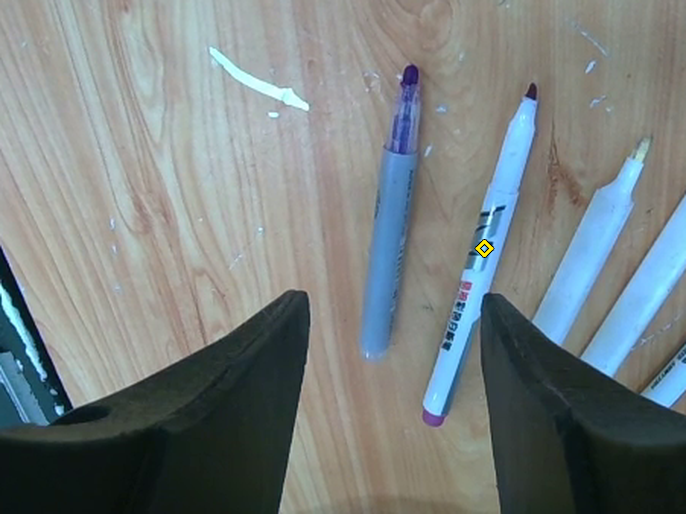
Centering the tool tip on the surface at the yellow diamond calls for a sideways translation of 28 mm to the right.
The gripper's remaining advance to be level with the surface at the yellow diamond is 38 mm.
